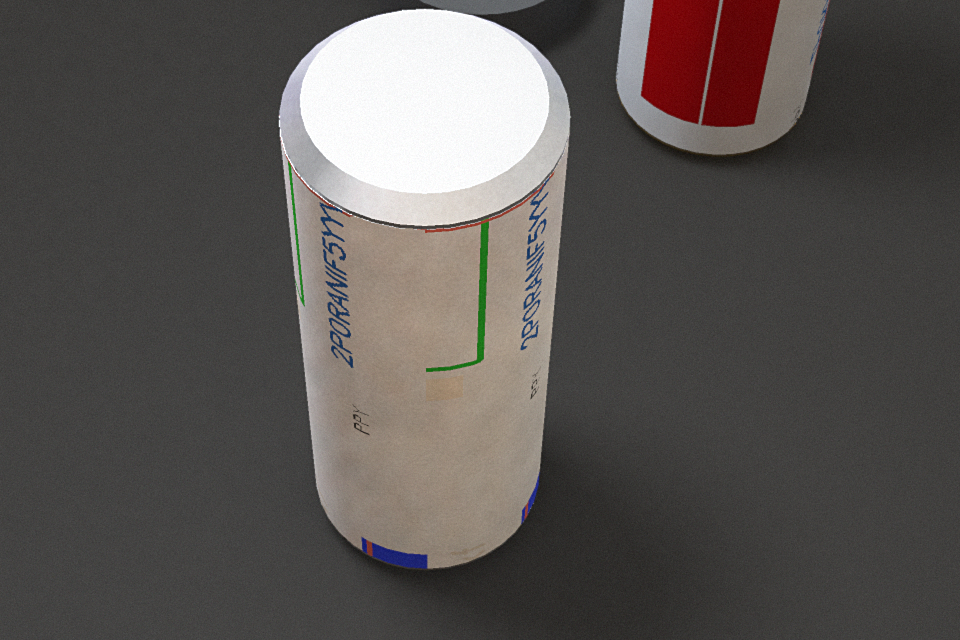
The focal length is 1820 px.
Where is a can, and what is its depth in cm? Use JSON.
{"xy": [425, 276], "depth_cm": 32.8}
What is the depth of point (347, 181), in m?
0.318
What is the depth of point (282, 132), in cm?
32.8
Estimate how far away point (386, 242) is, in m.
0.322
